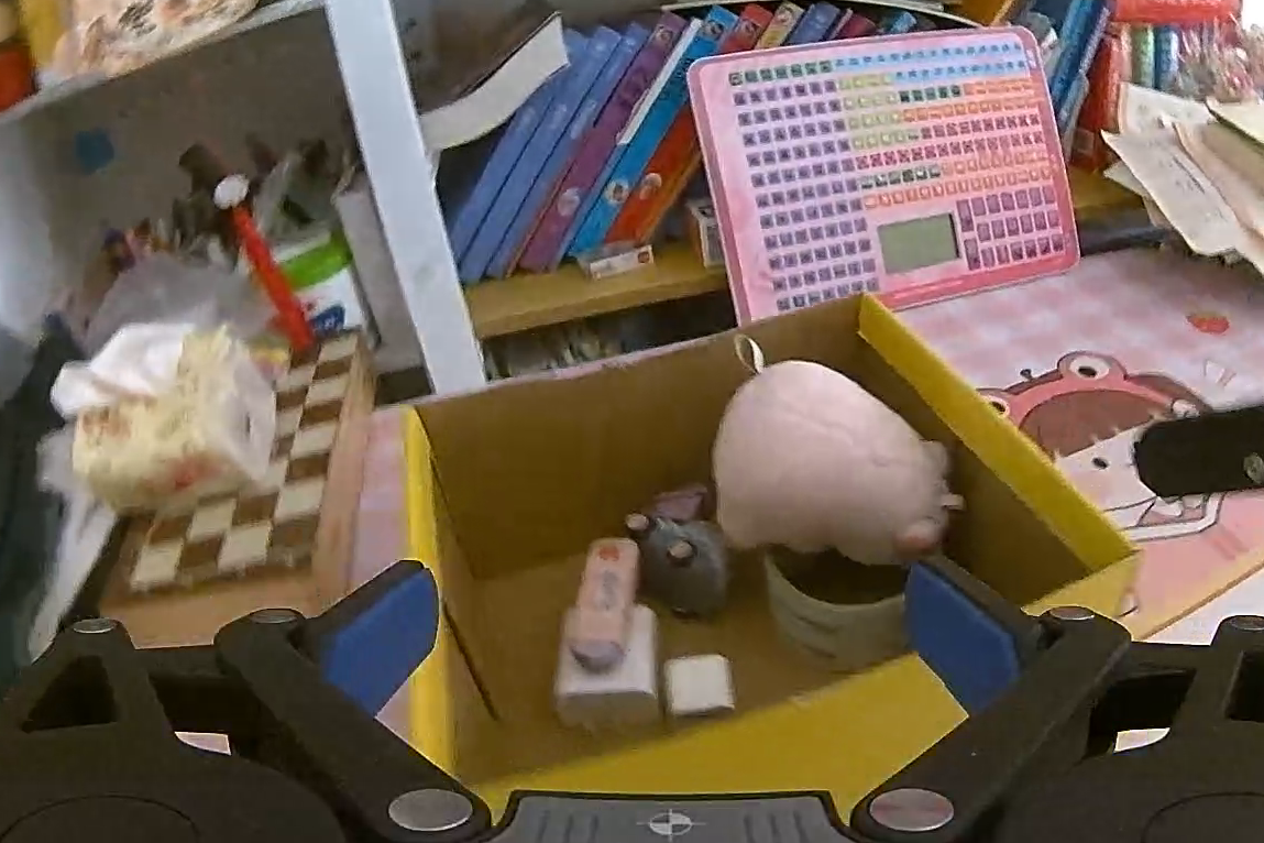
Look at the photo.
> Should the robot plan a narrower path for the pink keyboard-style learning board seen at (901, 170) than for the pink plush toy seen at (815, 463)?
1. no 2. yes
1.
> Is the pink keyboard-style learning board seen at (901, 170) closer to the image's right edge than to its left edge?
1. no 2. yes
2.
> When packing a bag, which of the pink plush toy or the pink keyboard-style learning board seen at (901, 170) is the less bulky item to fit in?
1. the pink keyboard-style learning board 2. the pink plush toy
2.
